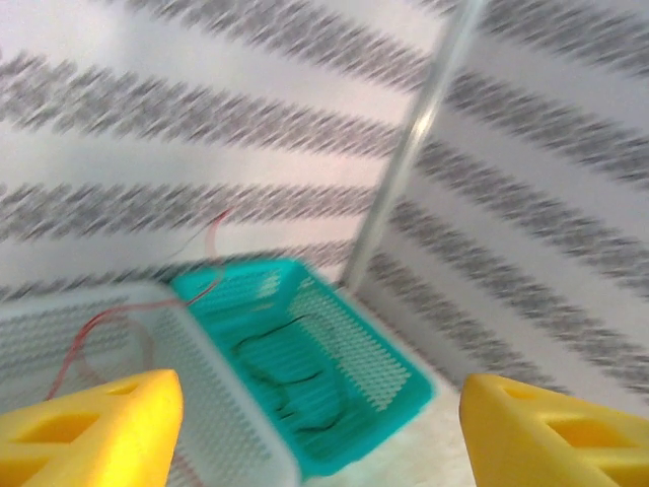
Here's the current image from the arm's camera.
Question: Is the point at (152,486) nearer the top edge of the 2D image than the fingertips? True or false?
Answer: False.

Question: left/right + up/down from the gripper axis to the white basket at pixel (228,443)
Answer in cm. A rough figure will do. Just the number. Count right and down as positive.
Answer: -10, 32

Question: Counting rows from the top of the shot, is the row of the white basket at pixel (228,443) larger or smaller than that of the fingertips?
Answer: Larger.

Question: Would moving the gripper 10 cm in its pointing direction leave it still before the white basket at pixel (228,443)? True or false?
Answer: True.

